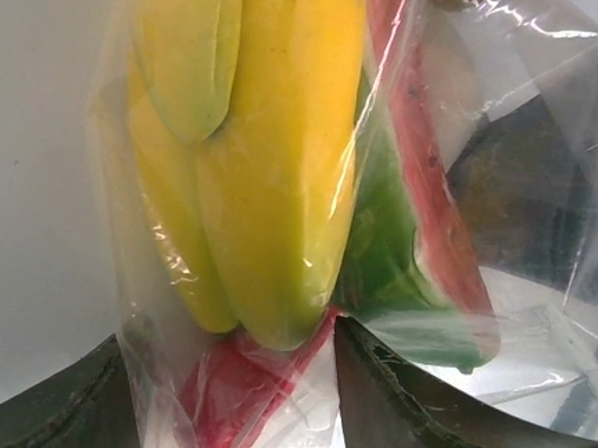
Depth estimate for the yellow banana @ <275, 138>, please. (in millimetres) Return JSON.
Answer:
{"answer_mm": 106}
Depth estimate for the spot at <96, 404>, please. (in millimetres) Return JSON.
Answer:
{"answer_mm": 88}
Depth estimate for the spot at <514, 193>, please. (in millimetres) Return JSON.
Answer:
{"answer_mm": 190}
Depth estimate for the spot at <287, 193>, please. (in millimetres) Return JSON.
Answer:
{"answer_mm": 109}
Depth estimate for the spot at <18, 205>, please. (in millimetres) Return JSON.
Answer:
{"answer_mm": 129}
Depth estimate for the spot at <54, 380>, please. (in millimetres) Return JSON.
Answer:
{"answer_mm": 93}
